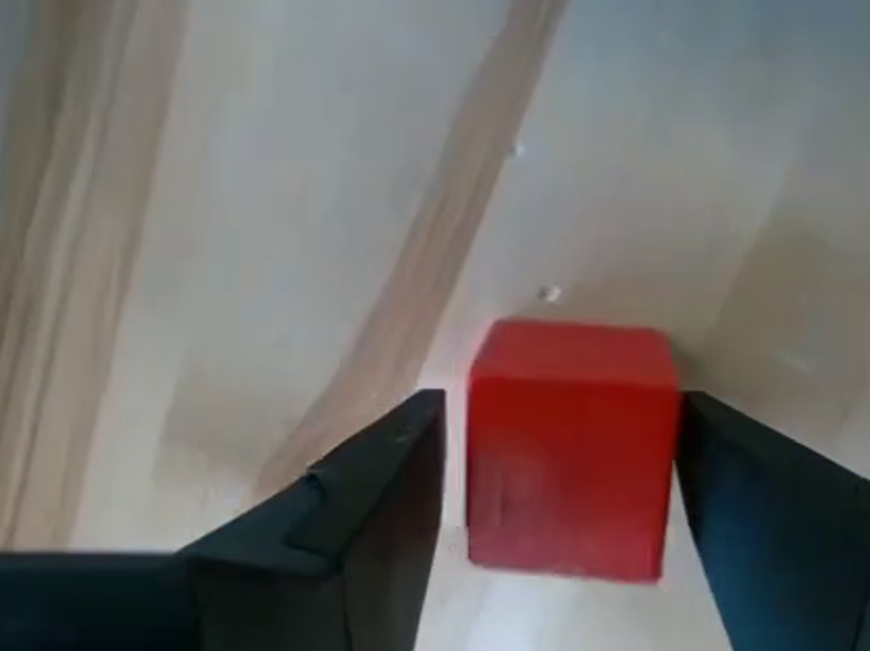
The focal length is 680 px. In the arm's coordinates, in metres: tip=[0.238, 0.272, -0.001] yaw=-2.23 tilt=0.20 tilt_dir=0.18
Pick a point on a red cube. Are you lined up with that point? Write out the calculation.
Red cube: at (571, 446)
Going straight down, the gripper lands at: (572, 425)
Gap right in the picture ≈ 0.001 m
Gap up in the picture ≈ 0.003 m
Picture right, in the arm's axes = (cos(yaw), sin(yaw)) = (cos(-2.23), sin(-2.23)) = (-0.612, -0.790)
Picture up, in the arm's axes = (-sin(yaw), cos(yaw)) = (0.790, -0.612)
Move = gap right × picture right + gap up × picture up = 0.001 × (-0.612, -0.790) + 0.003 × (0.790, -0.612) = (0.002, -0.003) m
Target = tip + move = (0.238, 0.272) + (0.002, -0.003) = (0.240, 0.269) m
Length of the move = √(0.002² + (-0.003)²) = 0.004 m
Lined up (within 0.02 m)? 0.004 < 0.02, so yes
